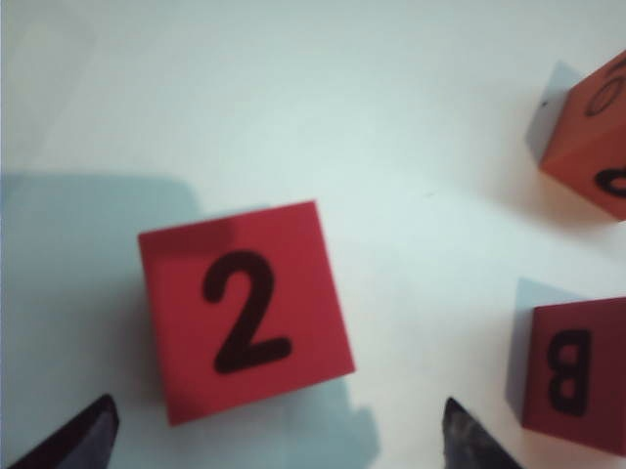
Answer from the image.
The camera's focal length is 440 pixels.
Q: Planning a pinch grasp on the red block at (245, 305): how wide is it (cm)? No need to be exact. Spell it out.
A: five centimetres
Q: Which of the red block at (245, 305) and the orange block at (585, 153) is the camera farther from?
A: the orange block
